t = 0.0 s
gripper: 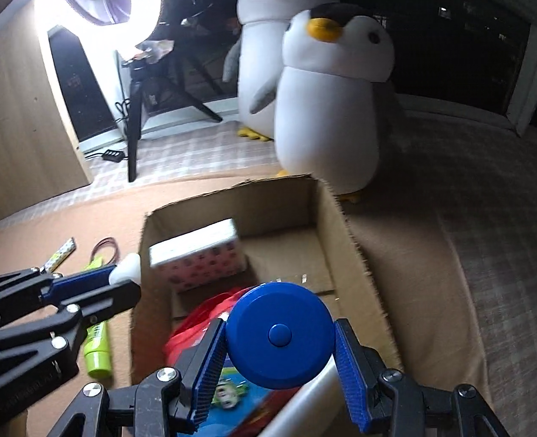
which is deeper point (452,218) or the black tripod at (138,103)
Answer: black tripod at (138,103)
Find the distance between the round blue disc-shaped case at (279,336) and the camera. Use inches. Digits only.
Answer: 4.0
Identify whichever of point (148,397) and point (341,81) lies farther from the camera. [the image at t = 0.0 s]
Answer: point (341,81)
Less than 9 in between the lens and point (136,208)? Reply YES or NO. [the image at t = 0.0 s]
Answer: NO.
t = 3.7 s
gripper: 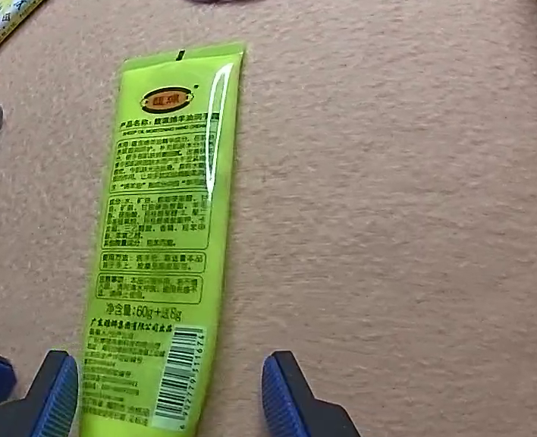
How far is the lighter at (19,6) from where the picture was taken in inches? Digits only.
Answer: 6.9
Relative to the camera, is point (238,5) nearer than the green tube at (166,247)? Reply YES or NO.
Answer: NO.
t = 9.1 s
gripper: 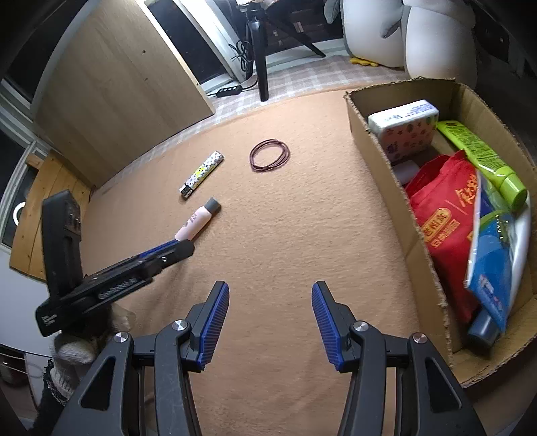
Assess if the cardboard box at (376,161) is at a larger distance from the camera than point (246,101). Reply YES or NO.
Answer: NO.
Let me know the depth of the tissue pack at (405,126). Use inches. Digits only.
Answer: 5.1
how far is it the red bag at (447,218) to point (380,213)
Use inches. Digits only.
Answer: 2.8
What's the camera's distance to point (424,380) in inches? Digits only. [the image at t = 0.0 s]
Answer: 6.3
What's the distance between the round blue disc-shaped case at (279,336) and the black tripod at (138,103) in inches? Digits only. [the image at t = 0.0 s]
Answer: 15.5
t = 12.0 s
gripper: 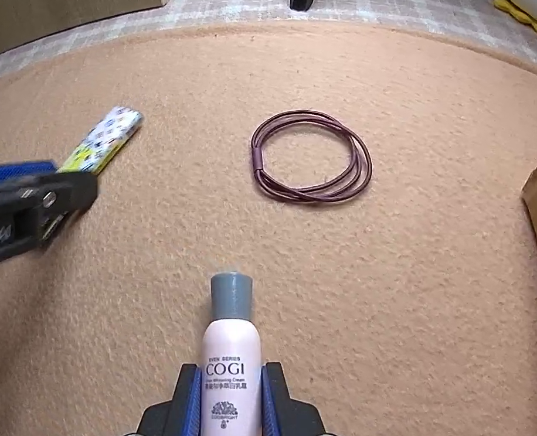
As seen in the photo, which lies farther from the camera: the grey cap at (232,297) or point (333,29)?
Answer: point (333,29)
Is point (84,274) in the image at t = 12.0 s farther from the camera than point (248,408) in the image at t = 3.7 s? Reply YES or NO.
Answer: YES.
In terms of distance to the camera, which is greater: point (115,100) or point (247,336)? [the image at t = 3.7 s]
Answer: point (115,100)
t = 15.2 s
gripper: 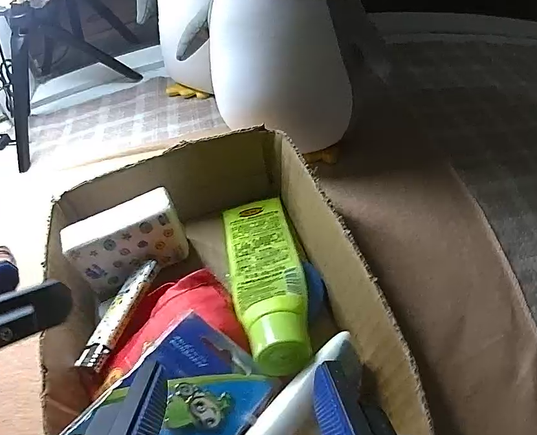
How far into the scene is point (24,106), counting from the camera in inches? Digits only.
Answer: 14.9
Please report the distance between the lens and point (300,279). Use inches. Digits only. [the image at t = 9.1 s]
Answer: 7.3
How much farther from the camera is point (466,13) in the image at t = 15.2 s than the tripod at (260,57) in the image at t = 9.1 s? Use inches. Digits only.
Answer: 10.4
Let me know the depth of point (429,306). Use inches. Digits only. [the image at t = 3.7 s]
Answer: 4.9
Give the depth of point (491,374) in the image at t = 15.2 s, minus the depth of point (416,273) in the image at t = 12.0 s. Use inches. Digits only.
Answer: 2.9
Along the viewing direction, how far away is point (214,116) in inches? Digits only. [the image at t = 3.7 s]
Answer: 5.5
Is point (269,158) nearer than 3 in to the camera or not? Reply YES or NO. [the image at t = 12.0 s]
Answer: NO.
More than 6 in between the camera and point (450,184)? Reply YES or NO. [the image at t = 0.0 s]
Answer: YES.
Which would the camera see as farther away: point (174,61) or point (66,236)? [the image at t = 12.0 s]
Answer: point (174,61)
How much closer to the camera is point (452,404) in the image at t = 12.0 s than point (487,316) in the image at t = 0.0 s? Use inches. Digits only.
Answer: 3.0
